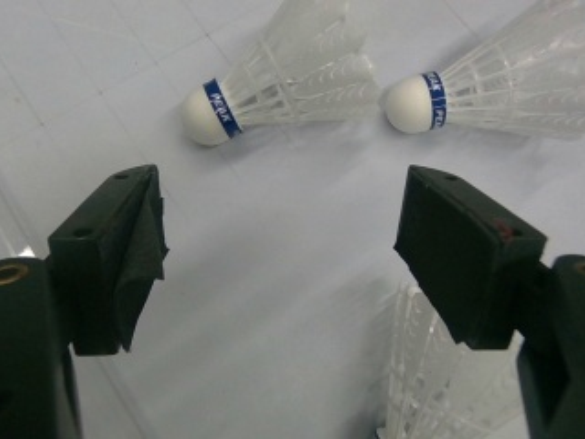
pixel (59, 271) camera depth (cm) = 7.0
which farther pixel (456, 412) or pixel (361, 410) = pixel (361, 410)
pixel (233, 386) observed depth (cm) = 15.9
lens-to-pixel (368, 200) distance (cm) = 18.7
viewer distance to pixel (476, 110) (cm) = 17.9
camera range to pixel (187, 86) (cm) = 18.7
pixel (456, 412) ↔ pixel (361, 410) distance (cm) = 4.4
